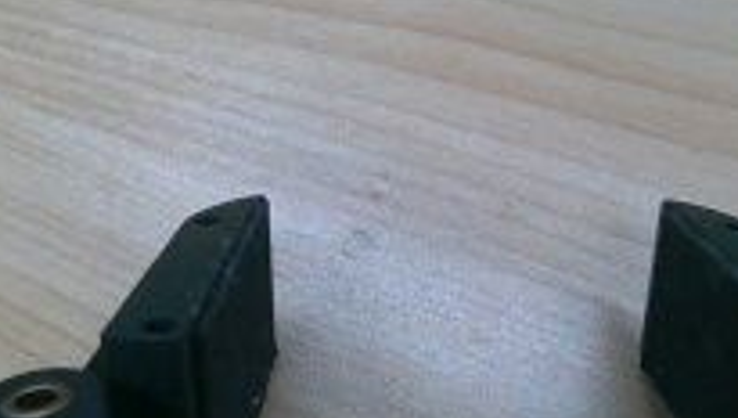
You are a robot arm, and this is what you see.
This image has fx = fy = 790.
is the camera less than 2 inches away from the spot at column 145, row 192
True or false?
false
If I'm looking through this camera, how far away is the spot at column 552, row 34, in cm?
13.9 centimetres
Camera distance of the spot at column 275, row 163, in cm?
12.6 centimetres
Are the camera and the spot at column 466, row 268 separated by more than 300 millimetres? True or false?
false
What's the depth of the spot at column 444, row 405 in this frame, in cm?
10.5 centimetres
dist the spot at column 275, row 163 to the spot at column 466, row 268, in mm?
35 millimetres
